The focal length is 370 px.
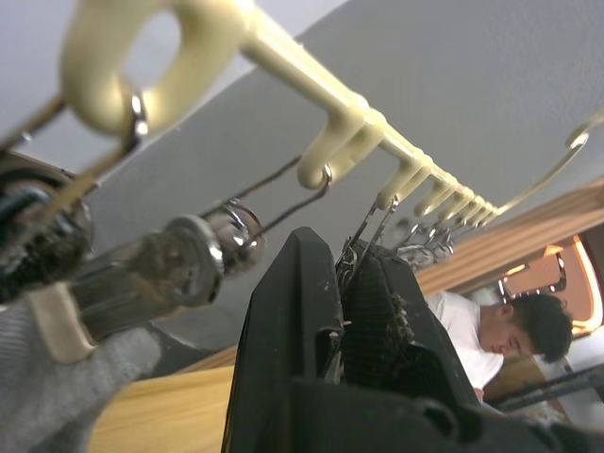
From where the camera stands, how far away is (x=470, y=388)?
0.200ft

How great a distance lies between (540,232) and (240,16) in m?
0.664

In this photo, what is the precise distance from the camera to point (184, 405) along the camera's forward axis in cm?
31.2

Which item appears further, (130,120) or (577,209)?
(577,209)

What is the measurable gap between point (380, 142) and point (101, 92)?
0.064 metres

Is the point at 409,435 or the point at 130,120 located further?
the point at 130,120

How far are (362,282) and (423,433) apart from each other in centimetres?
4.1

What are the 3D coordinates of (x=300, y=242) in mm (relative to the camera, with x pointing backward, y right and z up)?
(-82, 0, -4)

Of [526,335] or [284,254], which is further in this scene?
[526,335]

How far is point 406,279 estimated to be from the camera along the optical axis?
0.079 metres

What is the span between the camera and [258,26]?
0.213 ft

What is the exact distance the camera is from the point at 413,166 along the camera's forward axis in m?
0.123

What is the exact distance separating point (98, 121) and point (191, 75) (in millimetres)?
18

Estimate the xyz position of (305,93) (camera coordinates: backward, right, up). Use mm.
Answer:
(-78, 1, 28)

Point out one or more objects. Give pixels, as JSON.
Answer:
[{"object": "person", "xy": [510, 330]}]

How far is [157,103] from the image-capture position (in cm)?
6.8

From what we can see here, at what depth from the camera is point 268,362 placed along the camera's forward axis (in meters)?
0.062

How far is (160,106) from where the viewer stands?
6.8 centimetres
